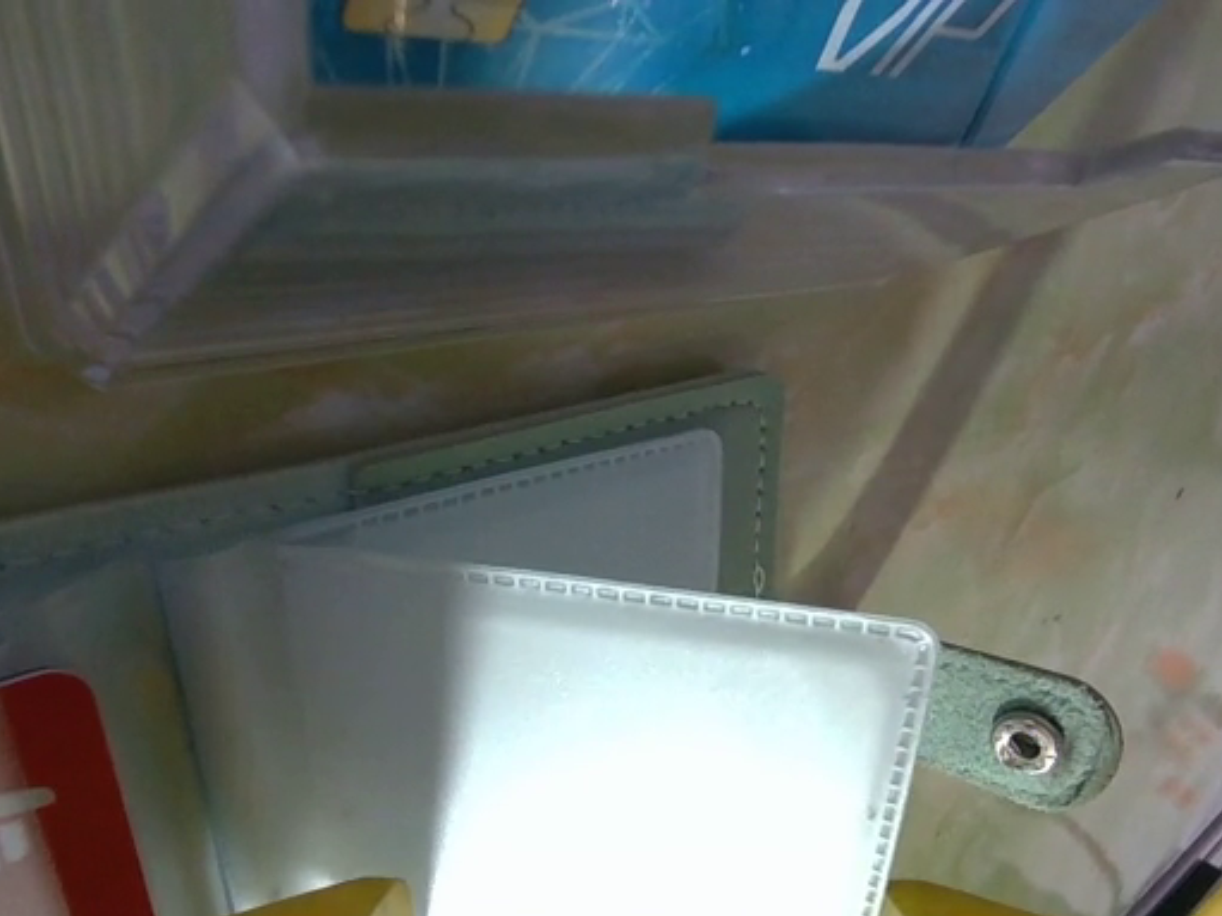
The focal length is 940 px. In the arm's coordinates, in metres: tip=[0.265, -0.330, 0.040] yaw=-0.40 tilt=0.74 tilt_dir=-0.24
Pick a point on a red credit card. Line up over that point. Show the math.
Red credit card: pixel (1, 874)
Going straight down, the gripper lands at: (637, 867)
Error right in the picture ≈ -0.049 m
Error up in the picture ≈ 0.016 m
Picture right, in the arm's axes = (cos(yaw), sin(yaw)) = (cos(-0.40), sin(-0.40)) = (0.921, -0.389)
Picture up, in the arm's axes = (-sin(yaw), cos(yaw)) = (0.389, 0.921)
Move = error right × picture right + error up × picture up = -0.049 × (0.921, -0.389) + 0.016 × (0.389, 0.921) = (-0.039, 0.034) m
Goal = tip + move = (0.265, -0.330) + (-0.039, 0.034) = (0.226, -0.296) m
Distance to move = √((-0.039)² + 0.034²) = 0.052 m
Already lined up (within 0.02 m)? 0.052 ≥ 0.02, so no
